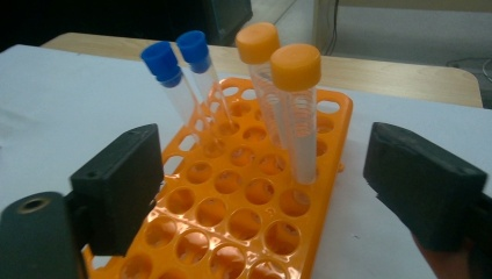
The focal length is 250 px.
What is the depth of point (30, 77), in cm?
42.0
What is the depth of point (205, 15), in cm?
140.3
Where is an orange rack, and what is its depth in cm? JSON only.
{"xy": [232, 223], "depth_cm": 14.7}
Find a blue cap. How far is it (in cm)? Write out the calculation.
Position in the image: (192, 43)
Edges: (189, 31), (199, 72)
Apparent size = √((199 - 189)² + (72 - 31)²) = 42 px
Physical size ≈ 2.3 cm
Depth = focal length × physical size / apparent size = 250 × 2.3 / 42 = 13.7 cm
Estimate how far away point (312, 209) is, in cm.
14.4
